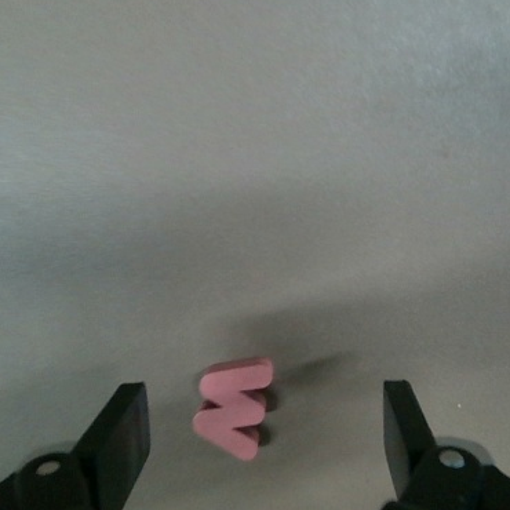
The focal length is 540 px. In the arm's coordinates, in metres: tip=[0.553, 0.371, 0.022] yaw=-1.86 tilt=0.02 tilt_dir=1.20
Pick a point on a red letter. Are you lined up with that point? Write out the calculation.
Red letter: pixel (233, 408)
Where the gripper would land: (270, 368)
Offset right in the picture ~ -0.013 m
Offset up in the picture ~ -0.015 m
Picture right, in the arm's axes = (cos(yaw), sin(yaw)) = (cos(-1.86), sin(-1.86)) = (-0.285, -0.958)
Picture up, in the arm's axes = (-sin(yaw), cos(yaw)) = (0.958, -0.285)
Move = offset right * picture right + offset up * picture up = -0.013 * (-0.285, -0.958) + (-0.015) * (0.958, -0.285) = (-0.011, 0.017) m
New position = tip + move = (0.553, 0.371) + (-0.011, 0.017) = (0.542, 0.388) m
Length of the move = sqrt((-0.011)**2 + 0.017**2) = 0.02025 m
Lined up (within 0.02 m)? 0.02025 >= 0.02, so no
